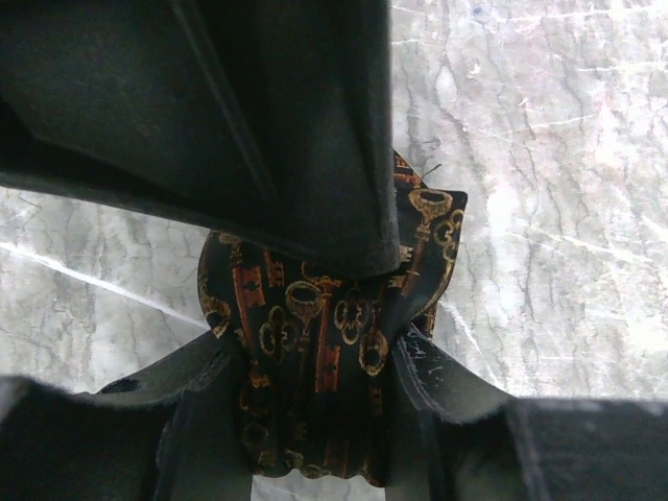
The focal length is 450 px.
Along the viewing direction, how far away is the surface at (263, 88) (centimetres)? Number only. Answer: 7.0
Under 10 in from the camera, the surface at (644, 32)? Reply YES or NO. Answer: YES
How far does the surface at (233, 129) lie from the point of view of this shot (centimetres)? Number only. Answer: 7.2
